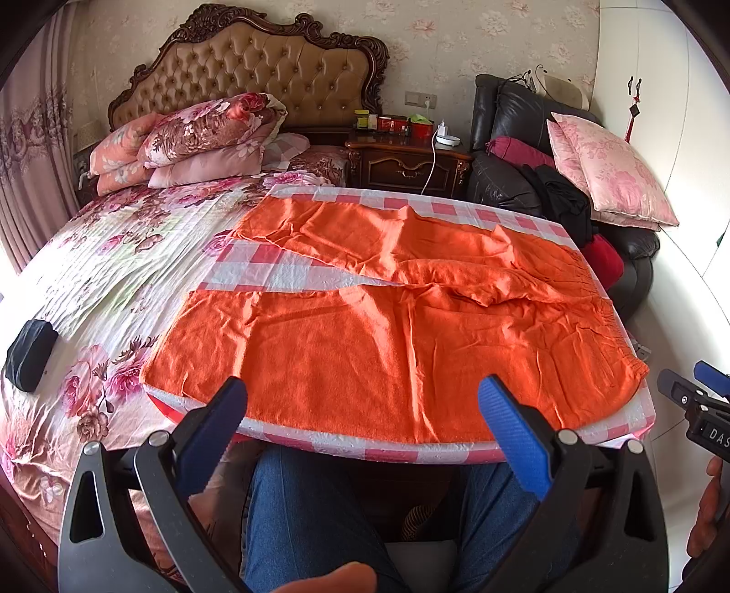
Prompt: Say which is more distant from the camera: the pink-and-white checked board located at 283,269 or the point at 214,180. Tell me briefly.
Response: The point at 214,180, I'd say.

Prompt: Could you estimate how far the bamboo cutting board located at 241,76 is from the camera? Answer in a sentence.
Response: I can't answer that: there isn't a bamboo cutting board in the photo.

